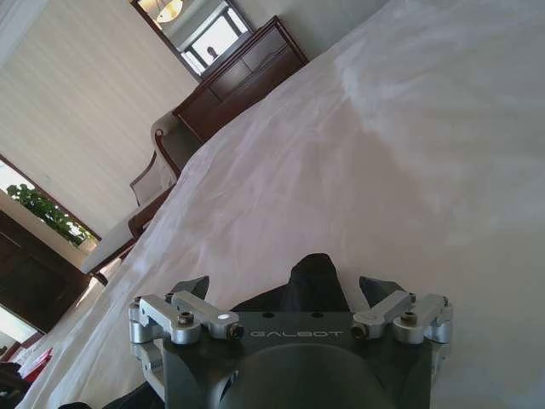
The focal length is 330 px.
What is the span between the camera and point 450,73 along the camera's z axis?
34.7 cm

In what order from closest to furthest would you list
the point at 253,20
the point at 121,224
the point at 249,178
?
the point at 249,178
the point at 253,20
the point at 121,224

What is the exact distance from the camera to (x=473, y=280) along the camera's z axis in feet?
0.587

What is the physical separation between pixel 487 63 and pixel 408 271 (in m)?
0.237

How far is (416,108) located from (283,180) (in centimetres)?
17.9

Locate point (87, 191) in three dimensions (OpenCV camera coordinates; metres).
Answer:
(-2.163, -0.181, 3.943)

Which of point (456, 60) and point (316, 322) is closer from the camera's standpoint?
point (316, 322)

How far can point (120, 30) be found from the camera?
10.047 feet

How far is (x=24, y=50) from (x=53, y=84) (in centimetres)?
36.5

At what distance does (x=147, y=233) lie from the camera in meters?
0.897

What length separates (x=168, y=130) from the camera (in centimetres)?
278.3

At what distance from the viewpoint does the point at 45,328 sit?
13.344 feet

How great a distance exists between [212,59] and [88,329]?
2998mm

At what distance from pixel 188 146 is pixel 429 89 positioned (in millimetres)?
2972

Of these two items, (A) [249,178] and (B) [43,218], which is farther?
(B) [43,218]

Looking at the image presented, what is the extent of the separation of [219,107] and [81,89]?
1.592 meters

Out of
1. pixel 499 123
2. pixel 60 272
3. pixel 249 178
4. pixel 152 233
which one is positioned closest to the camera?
pixel 499 123

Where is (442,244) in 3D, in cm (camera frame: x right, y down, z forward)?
(11.0, 2.4, 21.1)

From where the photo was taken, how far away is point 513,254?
17.1 cm

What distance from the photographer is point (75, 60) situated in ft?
10.593

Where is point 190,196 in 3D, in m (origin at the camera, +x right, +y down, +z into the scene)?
(-0.175, -0.023, 0.742)

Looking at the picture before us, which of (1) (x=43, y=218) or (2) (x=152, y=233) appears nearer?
(2) (x=152, y=233)

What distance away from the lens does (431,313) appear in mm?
125
